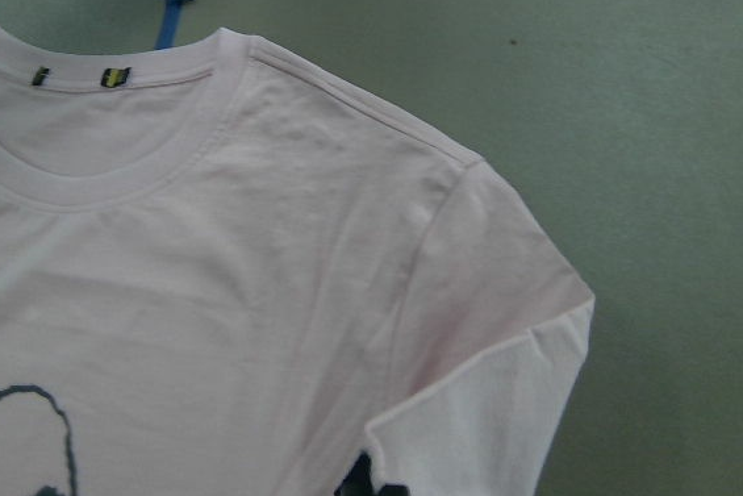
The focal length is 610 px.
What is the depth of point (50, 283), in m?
0.300
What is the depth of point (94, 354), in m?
0.282
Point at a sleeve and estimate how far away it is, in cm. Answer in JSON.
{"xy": [463, 345], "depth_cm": 25.1}
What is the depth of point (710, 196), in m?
0.252
